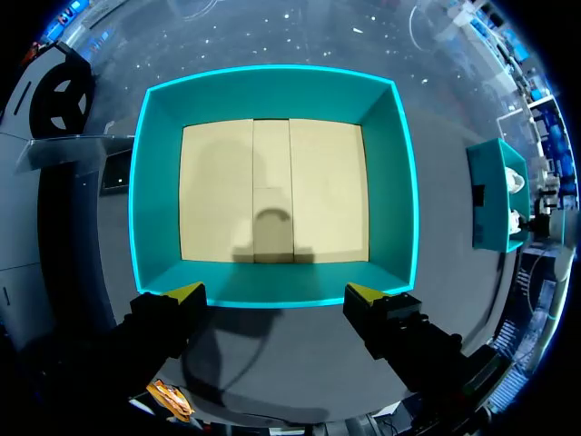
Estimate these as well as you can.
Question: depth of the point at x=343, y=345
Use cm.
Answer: Close to 34.4 centimeters.

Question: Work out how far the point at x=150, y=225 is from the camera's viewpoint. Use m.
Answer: I'd say 0.233 meters.

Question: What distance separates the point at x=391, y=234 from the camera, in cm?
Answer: I'd estimate 26.1 centimeters.

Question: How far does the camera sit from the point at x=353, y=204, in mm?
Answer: Close to 336 millimeters.

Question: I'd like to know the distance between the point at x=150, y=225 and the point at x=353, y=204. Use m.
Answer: Roughly 0.341 meters.

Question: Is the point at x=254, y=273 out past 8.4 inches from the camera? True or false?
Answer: True.

